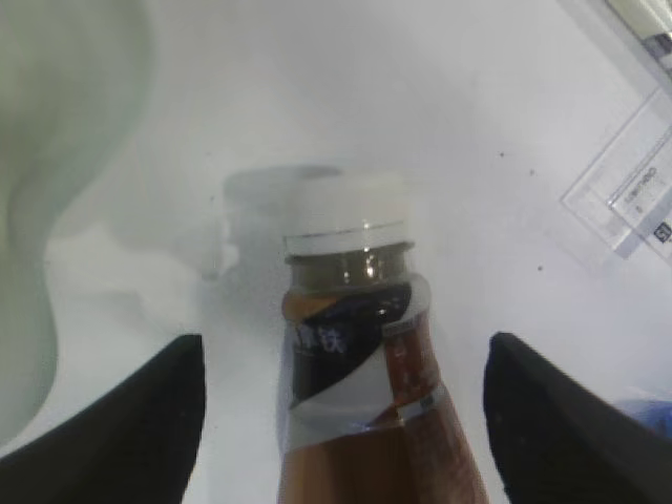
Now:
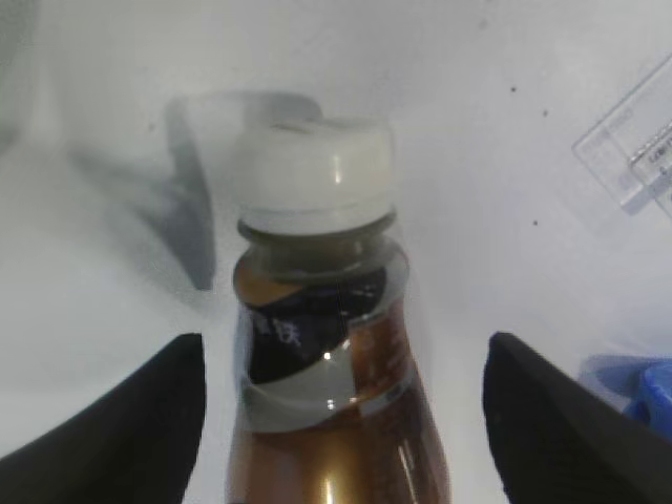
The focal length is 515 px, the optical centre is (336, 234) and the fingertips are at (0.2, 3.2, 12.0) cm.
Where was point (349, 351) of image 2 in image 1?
[384, 355]
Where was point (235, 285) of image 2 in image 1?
[284, 310]
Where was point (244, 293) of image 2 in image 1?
[291, 313]
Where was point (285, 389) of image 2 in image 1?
[331, 397]
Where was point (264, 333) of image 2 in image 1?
[310, 346]
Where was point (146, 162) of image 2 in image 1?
[206, 225]
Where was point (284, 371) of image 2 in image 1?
[330, 380]
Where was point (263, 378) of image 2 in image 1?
[311, 391]
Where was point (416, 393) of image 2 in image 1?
[448, 410]
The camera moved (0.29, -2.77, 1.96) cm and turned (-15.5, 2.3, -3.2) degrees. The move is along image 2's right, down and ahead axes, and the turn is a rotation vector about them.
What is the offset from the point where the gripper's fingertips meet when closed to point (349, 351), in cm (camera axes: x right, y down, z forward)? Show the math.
In image 1: (384, 355)
Lens distortion: small
Without the rotation = (384, 355) rotated by (15.5, -2.3, 3.2) degrees = (359, 215)
Parallax in y = 215 - 351 = -136 px
Pixels from centre = 215 - 234 = -19 px
Depth = (focal length * move down - pixels from centre * move ahead) / parallax = (515 * (-2.77) - (-19) * 1.96) / (-136) = (-1426.55 - (-37.24)) / (-136) = -1389.31 / (-136) = 10.2 cm
Right of the camera = (x - centre x) * depth / focal length = (349 - 336) * 10.2 / 515 = 0.3 cm
Down from the camera = (y - centre y) * depth / focal length = (351 - 234) * 10.2 / 515 = 2.3 cm
Offset = (right, down, depth) - fingertips = (0.3, 2.3, 10.2) - (0.2, 3.2, 12.0) = (0.1, -0.9, -1.8) cm
Would the fingertips close on that exact spot? maybe
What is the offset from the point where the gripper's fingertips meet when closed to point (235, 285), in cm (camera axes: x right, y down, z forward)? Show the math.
In image 1: (284, 310)
Lens distortion: small
Without the rotation = (284, 310) rotated by (15.5, -2.3, 3.2) degrees = (263, 166)
Parallax in y = 166 - 285 = -119 px
Pixels from centre = 166 - 234 = -68 px
Depth = (focal length * move down - pixels from centre * move ahead) / parallax = (515 * (-2.77) - (-68) * 1.96) / (-119) = (-1426.55 - (-133.28)) / (-119) = -1293.27 / (-119) = 10.9 cm
Right of the camera = (x - centre x) * depth / focal length = (235 - 336) * 10.9 / 515 = -2.1 cm
Down from the camera = (y - centre y) * depth / focal length = (285 - 234) * 10.9 / 515 = 1.1 cm
Offset = (right, down, depth) - fingertips = (-2.1, 1.1, 10.9) - (0.2, 3.2, 12.0) = (-2.3, -2.1, -1.1) cm
Would the fingertips close on that exact spot? no
